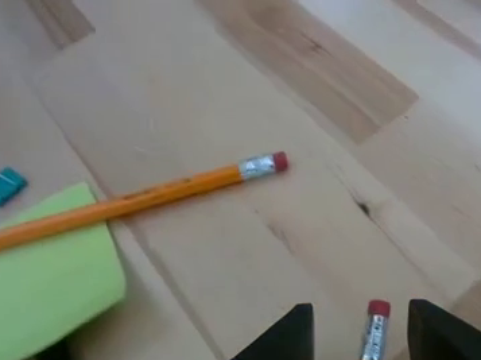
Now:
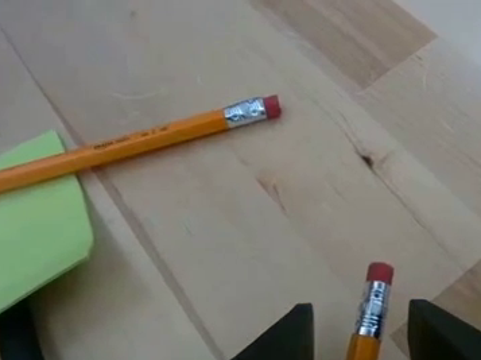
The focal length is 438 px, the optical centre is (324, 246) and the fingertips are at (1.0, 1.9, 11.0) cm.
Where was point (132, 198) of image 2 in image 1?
[157, 243]
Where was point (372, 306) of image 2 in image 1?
[373, 337]
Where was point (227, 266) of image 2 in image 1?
[243, 303]
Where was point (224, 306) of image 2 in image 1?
[241, 339]
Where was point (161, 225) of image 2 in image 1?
[183, 267]
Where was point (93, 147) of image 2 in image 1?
[122, 198]
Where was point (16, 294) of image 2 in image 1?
[58, 332]
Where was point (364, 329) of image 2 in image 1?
[366, 357]
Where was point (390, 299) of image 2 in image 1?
[388, 331]
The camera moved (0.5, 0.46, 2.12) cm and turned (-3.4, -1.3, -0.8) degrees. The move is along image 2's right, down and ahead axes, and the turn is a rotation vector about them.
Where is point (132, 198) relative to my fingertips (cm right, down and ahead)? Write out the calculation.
Match in image 1: (157, 243)
Lens distortion: small
With the camera's turn undone = (157, 243) rotated by (3.4, 1.3, 0.8) degrees = (168, 215)
Parallax in x = 168 - 132 = 36 px
Pixels from centre = 168 - 324 = -156 px
Depth = (focal length * move right - pixels from centre * move ahead) / parallax = (438 * 0.5 - (-156) * 2.12) / 36 = (219 - (-330.72)) / 36 = 549.72 / 36 = 15.3 cm
Right of the camera = (x - centre x) * depth / focal length = (132 - 324) * 15.3 / 438 = -6.7 cm
Down from the camera = (y - centre y) * depth / focal length = (198 - 246) * 15.3 / 438 = -1.7 cm
From the fingertips = (right, down, depth) - fingertips = (-6.7, -1.7, 15.3) - (1.0, 1.9, 11.0) = (-7.7, -3.6, 4.3) cm
Is that point where the fingertips would close? no
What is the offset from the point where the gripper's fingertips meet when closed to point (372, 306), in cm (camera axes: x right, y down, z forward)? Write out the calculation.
Match in image 1: (373, 337)
Lens distortion: small
With the camera's turn undone = (373, 337) rotated by (3.4, 1.3, 0.8) degrees = (381, 311)
Parallax in x = 381 - 372 = 9 px, too small to triangulate
Depth ≈ 11.1 cm
Right of the camera = (x - centre x) * depth / focal length = (372 - 324) * 11.1 / 438 = 1.2 cm
Down from the camera = (y - centre y) * depth / focal length = (306 - 246) * 11.1 / 438 = 1.5 cm
From the fingertips = (right, down, depth) - fingertips = (1.2, 1.5, 11.1) - (1.0, 1.9, 11.0) = (0.2, -0.4, 0.1) cm
Is that point where the fingertips would close? yes
